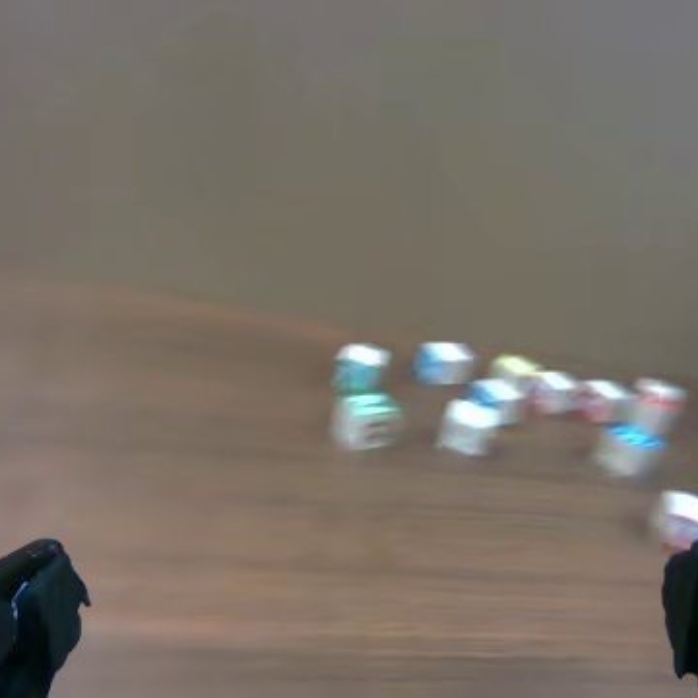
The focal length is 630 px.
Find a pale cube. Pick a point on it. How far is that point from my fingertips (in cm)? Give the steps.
Where the fingertips would meet: pixel (374, 573), depth ≈ 9.5 cm
Pale cube: pixel (472, 419), depth ≈ 47.9 cm
Ahead = object depth − fingertip depth = 47.9 − 9.5 = 38.4 cm
Right of the fingertips ≈ 7.0 cm
Down from the fingertips ≈ 1.8 cm
Total distance = √(ahead² + right² + down²) = √(38.4² + 7.0² + 1.8²) = 39.1 cm
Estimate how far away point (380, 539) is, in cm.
38.2
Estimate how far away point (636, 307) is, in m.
0.691
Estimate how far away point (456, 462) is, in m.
0.474
